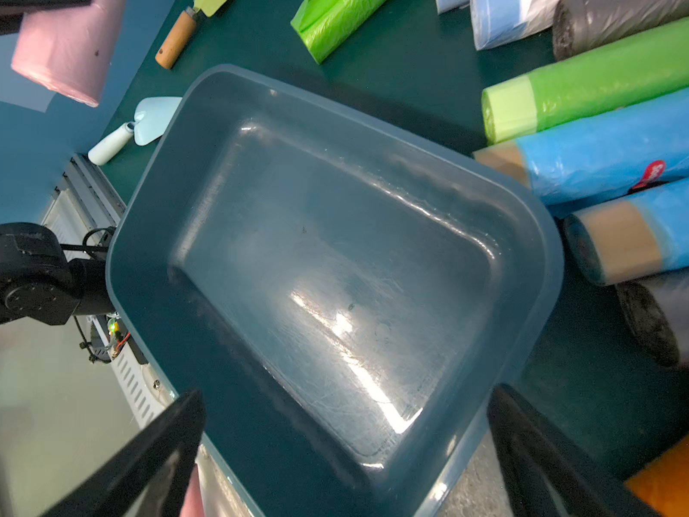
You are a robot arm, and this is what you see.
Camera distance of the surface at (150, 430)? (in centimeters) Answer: roughly 7.3 cm
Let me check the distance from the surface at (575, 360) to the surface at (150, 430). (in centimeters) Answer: roughly 24.0 cm
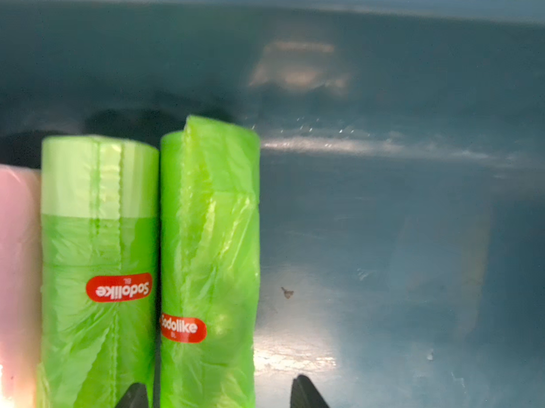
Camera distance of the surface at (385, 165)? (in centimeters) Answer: roughly 16.6 cm
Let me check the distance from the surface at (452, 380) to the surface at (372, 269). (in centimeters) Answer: roughly 7.6 cm
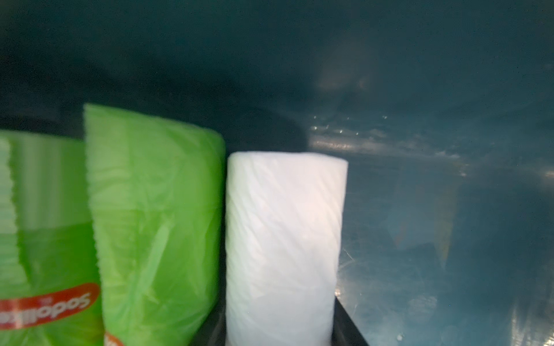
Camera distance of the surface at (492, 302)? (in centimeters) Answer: roughly 11.7 cm
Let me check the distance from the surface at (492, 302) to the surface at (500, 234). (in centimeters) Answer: roughly 4.0 cm
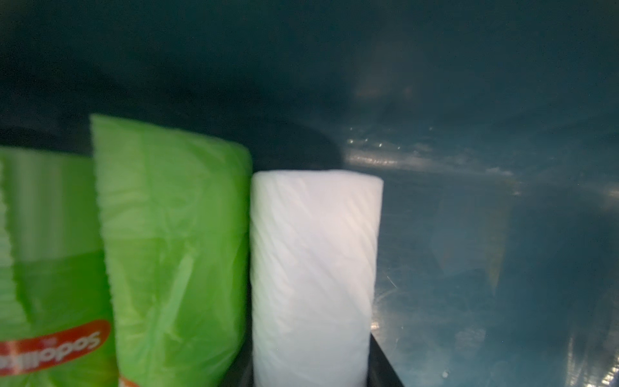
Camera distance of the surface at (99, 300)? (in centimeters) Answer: roughly 6.5 cm
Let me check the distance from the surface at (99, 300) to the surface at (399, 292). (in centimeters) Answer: roughly 11.9 cm
